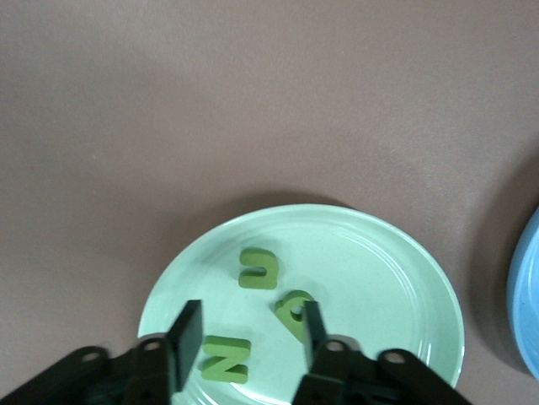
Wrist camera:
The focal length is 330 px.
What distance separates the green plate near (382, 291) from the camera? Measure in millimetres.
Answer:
211
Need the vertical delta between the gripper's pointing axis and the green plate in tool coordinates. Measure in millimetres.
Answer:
3 up
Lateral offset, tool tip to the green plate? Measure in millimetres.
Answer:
82 right
